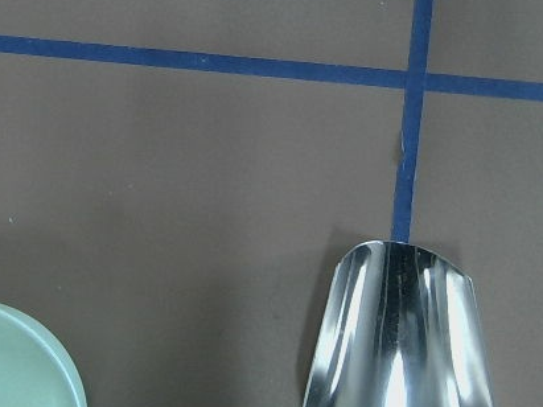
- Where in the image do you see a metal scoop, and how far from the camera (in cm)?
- (398,373), 33.3 centimeters
